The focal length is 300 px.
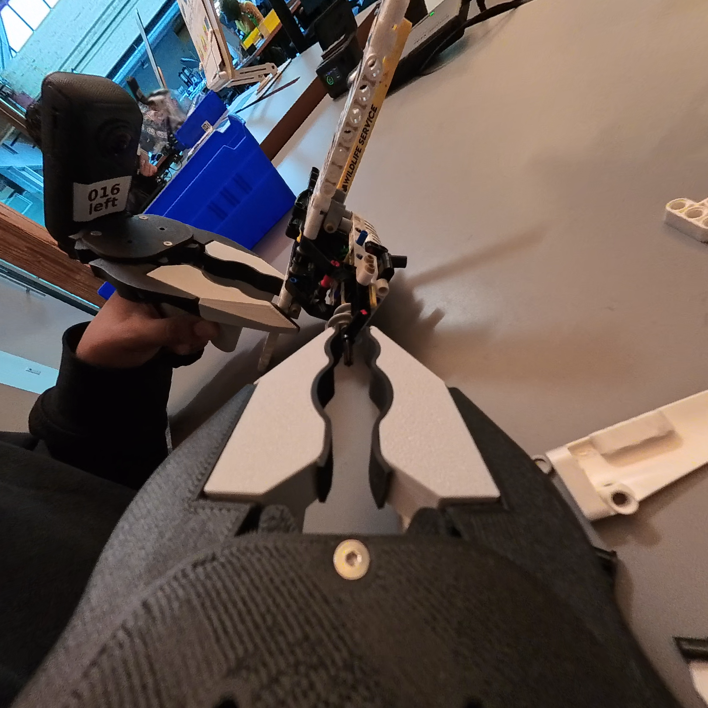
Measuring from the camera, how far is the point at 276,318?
20.3 cm

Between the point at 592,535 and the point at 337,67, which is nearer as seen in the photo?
the point at 592,535

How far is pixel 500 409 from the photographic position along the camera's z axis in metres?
0.141

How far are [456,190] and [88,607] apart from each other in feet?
0.920

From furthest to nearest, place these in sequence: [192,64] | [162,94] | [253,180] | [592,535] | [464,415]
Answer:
[192,64]
[162,94]
[253,180]
[592,535]
[464,415]

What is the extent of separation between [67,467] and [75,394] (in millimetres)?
58

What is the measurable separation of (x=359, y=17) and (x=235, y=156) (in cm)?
58.4

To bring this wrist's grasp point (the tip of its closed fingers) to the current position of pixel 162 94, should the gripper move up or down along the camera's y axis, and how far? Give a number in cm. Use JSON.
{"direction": "up", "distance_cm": 153.9}

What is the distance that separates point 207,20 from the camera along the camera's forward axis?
797 millimetres

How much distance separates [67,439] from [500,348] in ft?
1.137

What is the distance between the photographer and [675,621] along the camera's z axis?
0.087m

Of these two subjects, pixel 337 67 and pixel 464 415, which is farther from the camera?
pixel 337 67

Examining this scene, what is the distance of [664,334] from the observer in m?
0.119

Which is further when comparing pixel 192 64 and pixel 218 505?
pixel 192 64

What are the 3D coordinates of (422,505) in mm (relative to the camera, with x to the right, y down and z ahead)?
(15, 34, 66)

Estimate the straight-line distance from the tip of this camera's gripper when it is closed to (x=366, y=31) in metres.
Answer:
0.773

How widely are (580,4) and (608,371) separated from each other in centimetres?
34.3

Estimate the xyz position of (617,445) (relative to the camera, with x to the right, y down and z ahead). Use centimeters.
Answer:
(9.4, 3.3, 10.6)

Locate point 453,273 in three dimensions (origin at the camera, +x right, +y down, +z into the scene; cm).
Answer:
(6.6, -5.3, 19.6)

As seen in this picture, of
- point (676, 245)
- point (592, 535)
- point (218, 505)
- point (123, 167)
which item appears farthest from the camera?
point (123, 167)

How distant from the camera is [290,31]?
1.169 metres

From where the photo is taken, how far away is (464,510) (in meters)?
0.061

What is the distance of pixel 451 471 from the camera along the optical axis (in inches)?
2.70

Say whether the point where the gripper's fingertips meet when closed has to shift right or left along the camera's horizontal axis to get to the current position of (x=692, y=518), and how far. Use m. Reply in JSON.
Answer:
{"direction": "right", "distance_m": 0.107}

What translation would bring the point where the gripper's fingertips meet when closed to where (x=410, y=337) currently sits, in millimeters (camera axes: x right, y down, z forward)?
(36, 4, 40)

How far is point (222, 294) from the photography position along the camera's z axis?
0.198 m

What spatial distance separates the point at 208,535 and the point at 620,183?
235 millimetres
